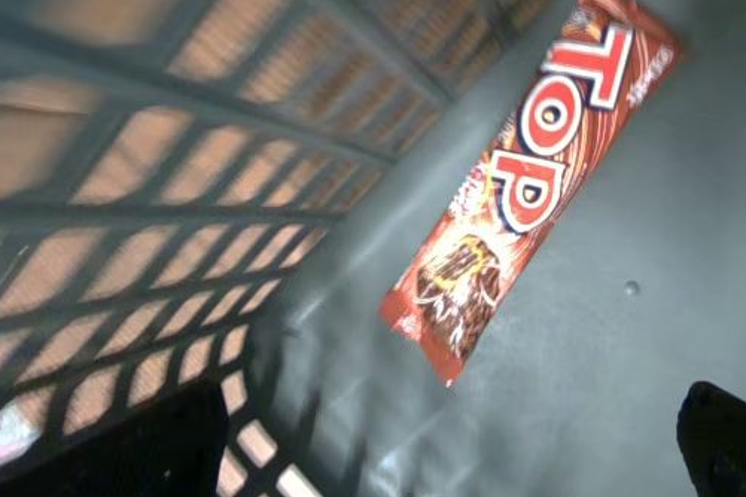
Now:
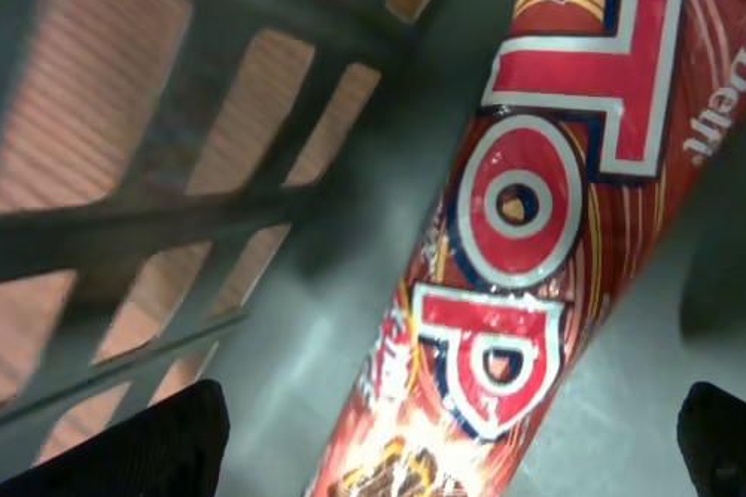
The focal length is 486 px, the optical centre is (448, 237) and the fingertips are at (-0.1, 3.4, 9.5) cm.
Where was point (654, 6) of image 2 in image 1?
[621, 37]
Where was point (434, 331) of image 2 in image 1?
[500, 174]
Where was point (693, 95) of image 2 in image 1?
[632, 76]
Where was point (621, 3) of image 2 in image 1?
[607, 34]
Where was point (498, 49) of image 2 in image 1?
[551, 45]
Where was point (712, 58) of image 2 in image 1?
[641, 62]
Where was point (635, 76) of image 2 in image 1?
[609, 65]
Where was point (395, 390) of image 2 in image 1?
[472, 206]
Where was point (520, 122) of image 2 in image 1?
[557, 78]
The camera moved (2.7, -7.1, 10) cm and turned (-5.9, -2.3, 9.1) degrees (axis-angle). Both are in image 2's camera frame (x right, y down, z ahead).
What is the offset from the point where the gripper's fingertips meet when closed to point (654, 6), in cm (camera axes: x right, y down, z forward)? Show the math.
In image 1: (621, 37)
Lens distortion: small
Without the rotation = (621, 37) rotated by (5.9, 2.3, -9.1) degrees = (613, -56)
Parallax in y = -56 - 6 = -62 px
Pixels from centre = -56 - 237 = -293 px
Depth = (focal length · move down - pixels from centre · move ahead) / parallax = (486 · (-7.1) - (-293) · 10) / (-62) = (-3450.6 - (-2930)) / (-62) = -520.6 / (-62) = 8.4 cm
Right of the camera = (x - centre x) · depth / focal length = (654 - 448) · 8.4 / 486 = 3.6 cm
Down from the camera = (y - centre y) · depth / focal length = (6 - 237) · 8.4 / 486 = -4.0 cm
Offset = (right, down, depth) - fingertips = (3.6, -4.0, 8.4) - (-0.1, 3.4, 9.5) = (3.7, -7.4, -1.1) cm
If I closed now, would that point be between the fingertips? no
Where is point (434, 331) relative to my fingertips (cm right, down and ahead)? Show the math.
In image 1: (500, 174)
Lens distortion: small
Without the rotation = (500, 174) rotated by (5.9, 2.3, -9.1) degrees = (506, 113)
Parallax in y = 113 - 331 = -218 px
Pixels from centre = 113 - 237 = -124 px
Depth = (focal length · move down - pixels from centre · move ahead) / parallax = (486 · (-7.1) - (-124) · 10) / (-218) = (-3450.6 - (-1240)) / (-218) = -2210.6 / (-218) = 10.1 cm
Right of the camera = (x - centre x) · depth / focal length = (434 - 448) · 10.1 / 486 = -0.3 cm
Down from the camera = (y - centre y) · depth / focal length = (331 - 237) · 10.1 / 486 = 2.0 cm
Offset = (right, down, depth) - fingertips = (-0.3, 2.0, 10.1) - (-0.1, 3.4, 9.5) = (-0.2, -1.4, 0.6) cm
If I closed now, would that point be between the fingertips? maybe
